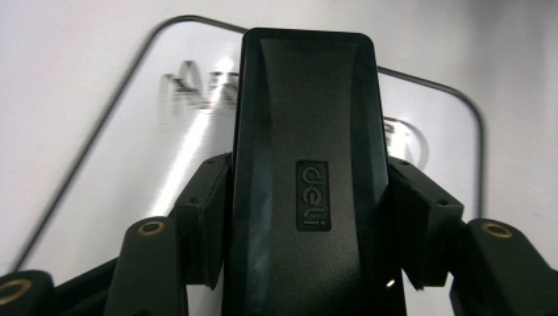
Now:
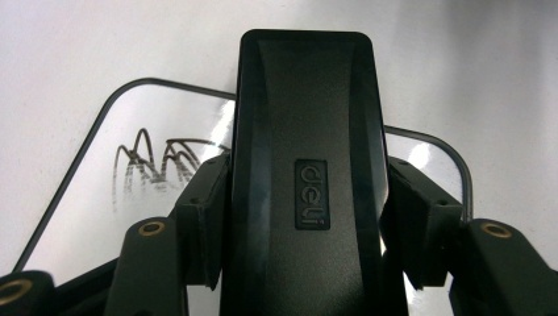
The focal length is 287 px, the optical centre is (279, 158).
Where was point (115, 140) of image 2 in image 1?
[160, 69]
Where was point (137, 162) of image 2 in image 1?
[182, 92]
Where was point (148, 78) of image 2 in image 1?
[190, 15]
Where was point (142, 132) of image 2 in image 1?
[187, 64]
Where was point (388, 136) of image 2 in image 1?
[416, 86]
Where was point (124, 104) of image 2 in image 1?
[168, 38]
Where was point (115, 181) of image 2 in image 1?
[161, 106]
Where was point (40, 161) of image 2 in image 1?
[81, 85]
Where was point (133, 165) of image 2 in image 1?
[179, 93]
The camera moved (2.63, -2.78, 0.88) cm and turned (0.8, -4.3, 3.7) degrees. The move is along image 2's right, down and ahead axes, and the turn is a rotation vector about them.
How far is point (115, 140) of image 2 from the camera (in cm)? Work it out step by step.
In image 1: (160, 69)
Lens distortion: small
With the camera's turn undone = (160, 69) rotated by (-0.8, 4.3, -3.7) degrees = (180, 83)
Shift in x = 180 - 115 = 65 px
Pixels from centre = 180 - 279 = -99 px
Depth = (focal length · move right - pixels from centre · move ahead) / shift = (287 · 2.63 - (-99) · 0.88) / 65 = (754.81 - (-87.12)) / 65 = 841.93 / 65 = 13.0 cm
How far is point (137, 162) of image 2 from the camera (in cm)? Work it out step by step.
In image 1: (182, 92)
Lens distortion: small
With the camera's turn undone = (182, 92) rotated by (-0.8, 4.3, -3.7) degrees = (202, 103)
Shift in x = 202 - 137 = 65 px
Pixels from centre = 202 - 279 = -77 px
Depth = (focal length · move right - pixels from centre · move ahead) / shift = (287 · 2.63 - (-77) · 0.88) / 65 = (754.81 - (-67.76)) / 65 = 822.57 / 65 = 12.7 cm
